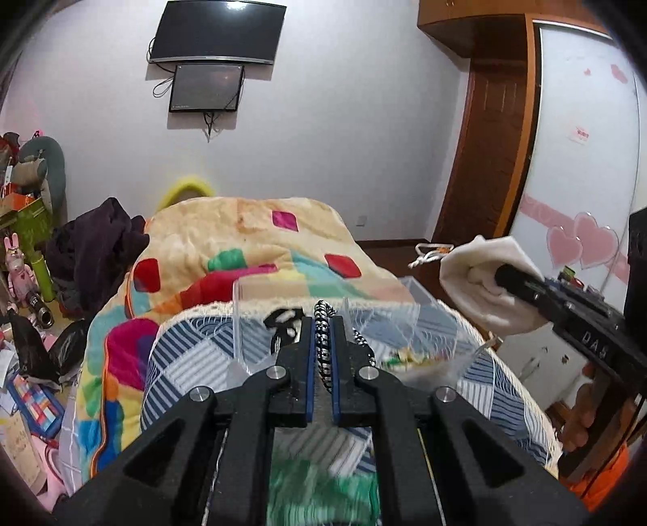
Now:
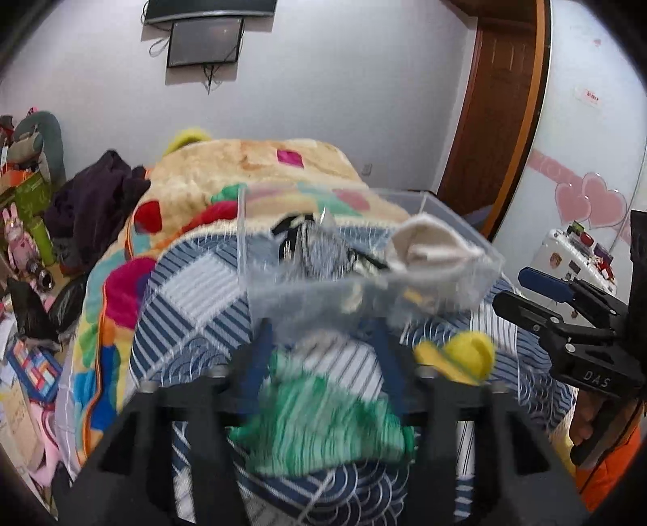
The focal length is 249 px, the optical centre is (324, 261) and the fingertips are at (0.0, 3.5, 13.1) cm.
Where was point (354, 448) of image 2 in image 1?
[329, 513]
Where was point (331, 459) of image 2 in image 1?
[311, 520]
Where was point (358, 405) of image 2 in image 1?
[335, 481]
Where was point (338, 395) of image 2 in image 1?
[319, 474]
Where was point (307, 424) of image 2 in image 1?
[292, 497]
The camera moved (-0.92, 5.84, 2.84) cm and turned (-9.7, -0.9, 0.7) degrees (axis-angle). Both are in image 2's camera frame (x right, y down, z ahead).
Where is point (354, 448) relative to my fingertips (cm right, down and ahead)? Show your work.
Same point in image 1: (329, 513)
Lens distortion: too large to triangulate
Depth ≈ 11.8 cm
Right of the camera ≈ 1.8 cm
Down from the camera ≈ 11.3 cm
Offset = (right, down, depth) - fingertips = (1.8, 11.3, 11.8) - (0.0, 3.5, 13.1) = (1.8, 7.8, -1.3) cm
Would the fingertips close on that exact spot? no
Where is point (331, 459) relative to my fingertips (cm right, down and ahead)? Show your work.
Same point in image 1: (311, 520)
Lens distortion: too large to triangulate
Depth ≈ 11.1 cm
Right of the camera ≈ 0.4 cm
Down from the camera ≈ 11.5 cm
Offset = (right, down, depth) - fingertips = (0.4, 11.5, 11.1) - (0.0, 3.5, 13.1) = (0.4, 8.0, -2.0) cm
Would the fingertips close on that exact spot? no
